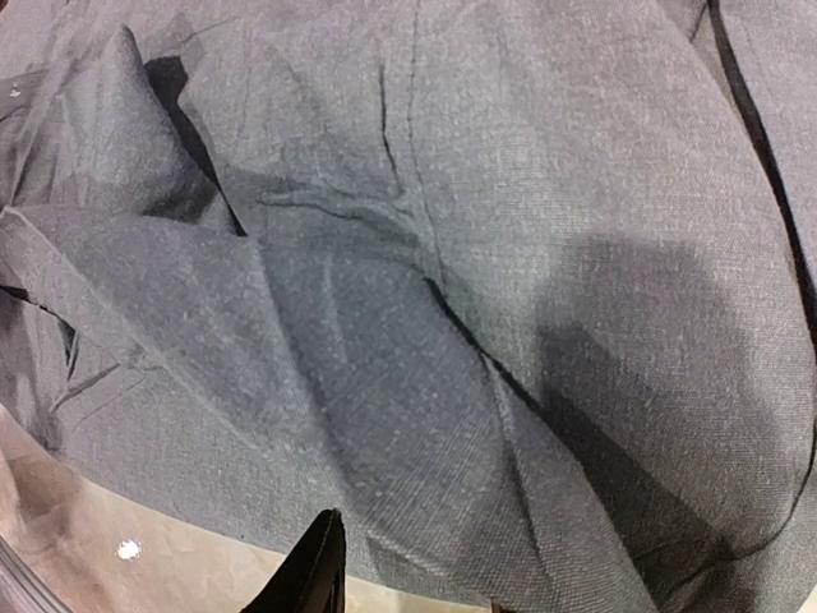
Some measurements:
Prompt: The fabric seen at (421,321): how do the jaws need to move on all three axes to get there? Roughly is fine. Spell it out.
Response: Right zero centimetres, then up four centimetres, then forward three centimetres.

